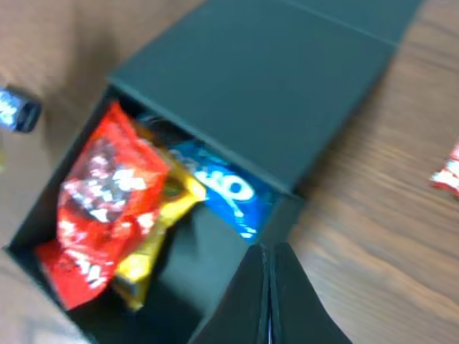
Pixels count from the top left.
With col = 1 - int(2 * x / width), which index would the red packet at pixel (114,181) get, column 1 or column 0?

Column 1.

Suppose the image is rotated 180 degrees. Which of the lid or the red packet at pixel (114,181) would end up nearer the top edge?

The red packet.

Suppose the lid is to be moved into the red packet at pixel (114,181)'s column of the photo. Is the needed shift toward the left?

Yes.

